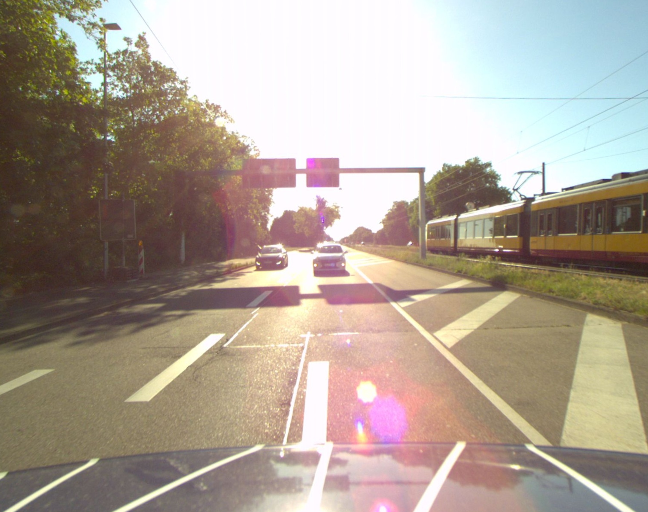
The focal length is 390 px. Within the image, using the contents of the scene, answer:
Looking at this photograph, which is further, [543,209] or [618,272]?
[543,209]

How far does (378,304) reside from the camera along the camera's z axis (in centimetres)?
1076

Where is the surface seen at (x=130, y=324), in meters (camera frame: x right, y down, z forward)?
(-4.25, 1.49, 8.69)

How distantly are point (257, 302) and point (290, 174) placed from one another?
15571mm

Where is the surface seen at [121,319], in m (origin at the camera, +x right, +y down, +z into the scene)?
(-4.86, 1.51, 9.49)

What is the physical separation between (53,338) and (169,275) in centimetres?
1257

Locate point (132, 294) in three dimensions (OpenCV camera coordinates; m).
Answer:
(-6.28, 1.23, 12.98)

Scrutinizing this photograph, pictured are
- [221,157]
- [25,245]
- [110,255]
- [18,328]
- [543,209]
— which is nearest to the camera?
[18,328]

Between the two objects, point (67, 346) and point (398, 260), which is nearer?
point (67, 346)

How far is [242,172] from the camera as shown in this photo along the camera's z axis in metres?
25.4

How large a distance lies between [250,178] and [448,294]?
58.1 ft

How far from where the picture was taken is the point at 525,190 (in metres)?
24.3

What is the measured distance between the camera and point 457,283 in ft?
49.4

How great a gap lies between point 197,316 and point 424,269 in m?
14.4

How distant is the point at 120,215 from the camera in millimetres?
15511

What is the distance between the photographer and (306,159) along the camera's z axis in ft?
85.6

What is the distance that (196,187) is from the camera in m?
28.6

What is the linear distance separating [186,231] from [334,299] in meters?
23.1

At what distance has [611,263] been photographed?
14895 millimetres

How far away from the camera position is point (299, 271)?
73.6ft

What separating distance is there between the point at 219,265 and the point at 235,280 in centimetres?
1015

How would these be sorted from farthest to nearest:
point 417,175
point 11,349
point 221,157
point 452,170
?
point 452,170 > point 221,157 > point 417,175 > point 11,349

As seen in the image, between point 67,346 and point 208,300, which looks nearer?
point 67,346
